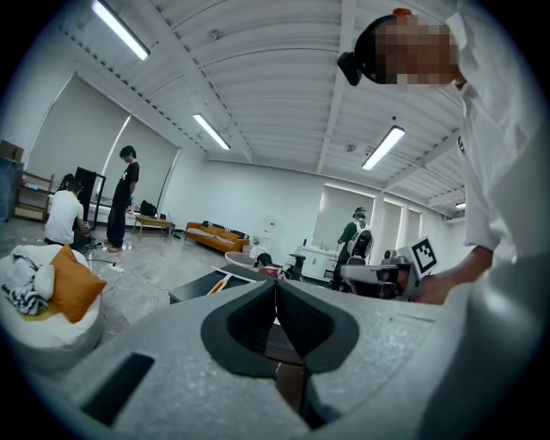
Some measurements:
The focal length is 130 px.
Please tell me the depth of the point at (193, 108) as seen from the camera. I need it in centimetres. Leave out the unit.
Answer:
198
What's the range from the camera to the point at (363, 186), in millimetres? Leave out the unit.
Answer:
3244
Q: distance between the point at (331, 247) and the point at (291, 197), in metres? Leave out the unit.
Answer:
1.69
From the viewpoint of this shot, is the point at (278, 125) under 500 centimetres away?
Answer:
Yep.
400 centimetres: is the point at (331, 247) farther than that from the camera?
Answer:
Nope.
